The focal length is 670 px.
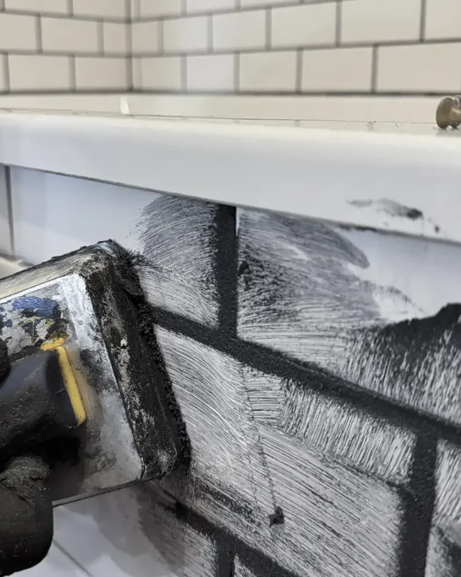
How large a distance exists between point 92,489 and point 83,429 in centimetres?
4

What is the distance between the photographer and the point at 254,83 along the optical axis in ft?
3.48

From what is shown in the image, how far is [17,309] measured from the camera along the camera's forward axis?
44 cm

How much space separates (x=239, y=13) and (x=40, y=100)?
35cm

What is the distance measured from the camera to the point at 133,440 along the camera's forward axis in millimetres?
409

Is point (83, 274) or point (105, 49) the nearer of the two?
point (83, 274)

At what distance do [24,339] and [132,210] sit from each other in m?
0.11

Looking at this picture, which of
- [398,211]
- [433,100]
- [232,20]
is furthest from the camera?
[232,20]

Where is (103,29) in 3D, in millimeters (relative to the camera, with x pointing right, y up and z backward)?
(-224, 458, -1199)

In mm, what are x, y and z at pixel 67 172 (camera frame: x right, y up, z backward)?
(-110, 78, -453)

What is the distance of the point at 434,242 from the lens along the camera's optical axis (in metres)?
0.27

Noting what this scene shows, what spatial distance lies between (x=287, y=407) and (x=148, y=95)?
957 millimetres

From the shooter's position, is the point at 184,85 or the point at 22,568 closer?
the point at 22,568

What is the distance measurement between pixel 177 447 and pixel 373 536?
0.15m

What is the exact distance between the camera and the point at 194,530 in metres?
0.44

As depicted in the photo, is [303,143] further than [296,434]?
No

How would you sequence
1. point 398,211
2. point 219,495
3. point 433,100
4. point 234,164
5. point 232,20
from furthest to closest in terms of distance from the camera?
point 232,20, point 433,100, point 219,495, point 234,164, point 398,211

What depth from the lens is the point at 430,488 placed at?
29 cm

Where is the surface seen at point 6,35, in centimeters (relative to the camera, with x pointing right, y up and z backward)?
(-35, 40, -107)

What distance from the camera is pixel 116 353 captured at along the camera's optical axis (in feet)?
1.37

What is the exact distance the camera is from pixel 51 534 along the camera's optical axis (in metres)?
0.36

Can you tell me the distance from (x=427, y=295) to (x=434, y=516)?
99mm

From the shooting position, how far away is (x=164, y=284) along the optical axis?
425mm
